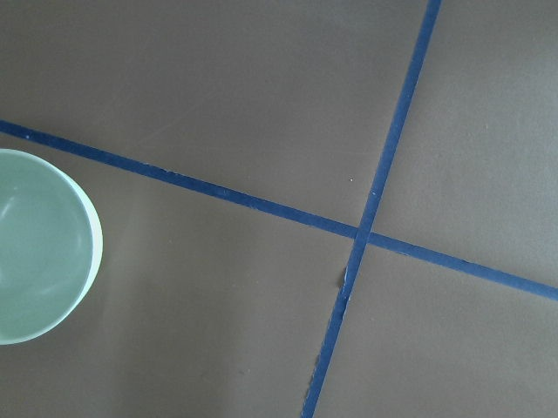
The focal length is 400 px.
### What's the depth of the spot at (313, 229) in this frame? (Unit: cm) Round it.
The spot at (313, 229) is at a depth of 33 cm.

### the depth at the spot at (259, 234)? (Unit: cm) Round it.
The distance between the lens and the spot at (259, 234) is 33 cm.

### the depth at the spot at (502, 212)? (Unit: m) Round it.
The spot at (502, 212) sits 0.33 m from the camera.

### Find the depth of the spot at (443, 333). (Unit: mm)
Measured from the camera, the spot at (443, 333) is 336 mm away.

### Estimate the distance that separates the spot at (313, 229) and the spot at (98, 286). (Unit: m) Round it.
In the real scene, the spot at (313, 229) and the spot at (98, 286) are separated by 0.19 m, point to point.

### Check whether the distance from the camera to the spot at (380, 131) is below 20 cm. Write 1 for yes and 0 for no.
0

